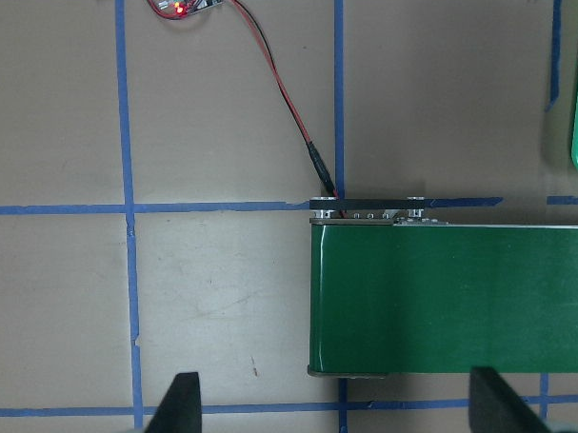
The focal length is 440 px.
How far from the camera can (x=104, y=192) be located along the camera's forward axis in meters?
0.502

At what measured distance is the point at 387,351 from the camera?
43.9 centimetres

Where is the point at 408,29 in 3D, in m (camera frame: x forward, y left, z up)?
(0.490, -0.132, 0.207)

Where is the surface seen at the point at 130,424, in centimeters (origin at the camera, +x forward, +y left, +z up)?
(52.1, 18.6, -24.6)

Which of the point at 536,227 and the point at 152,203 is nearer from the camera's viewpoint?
the point at 536,227

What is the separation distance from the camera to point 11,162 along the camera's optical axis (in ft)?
1.641

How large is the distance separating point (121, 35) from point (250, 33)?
14.2 centimetres

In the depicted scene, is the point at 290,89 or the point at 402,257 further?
the point at 290,89

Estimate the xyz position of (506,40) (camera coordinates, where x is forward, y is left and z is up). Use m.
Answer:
(0.491, -0.243, 0.197)

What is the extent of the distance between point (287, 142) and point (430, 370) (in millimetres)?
285

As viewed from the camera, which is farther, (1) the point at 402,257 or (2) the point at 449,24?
(2) the point at 449,24

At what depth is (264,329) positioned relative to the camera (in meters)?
0.513

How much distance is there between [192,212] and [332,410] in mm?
285

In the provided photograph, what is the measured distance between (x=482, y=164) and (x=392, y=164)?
102 millimetres

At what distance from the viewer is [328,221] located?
1.418 ft

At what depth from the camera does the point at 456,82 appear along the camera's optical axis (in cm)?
49.4

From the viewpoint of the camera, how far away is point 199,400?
0.483 feet

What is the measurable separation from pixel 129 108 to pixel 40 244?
7.31 inches

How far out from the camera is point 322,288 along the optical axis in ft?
1.434

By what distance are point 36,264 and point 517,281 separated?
522mm

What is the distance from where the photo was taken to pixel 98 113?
1.628 ft
